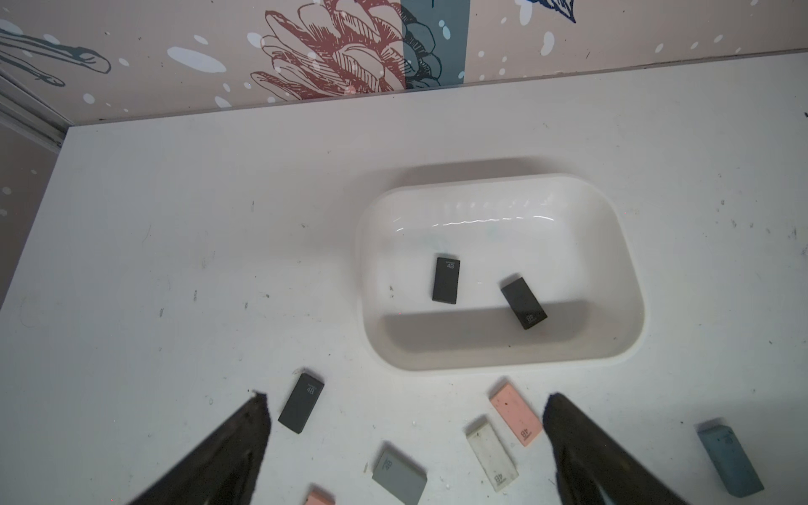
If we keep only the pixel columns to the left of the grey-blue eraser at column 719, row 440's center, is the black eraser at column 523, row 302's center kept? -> yes
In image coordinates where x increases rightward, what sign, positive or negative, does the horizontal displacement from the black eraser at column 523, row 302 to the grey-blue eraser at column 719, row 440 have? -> positive
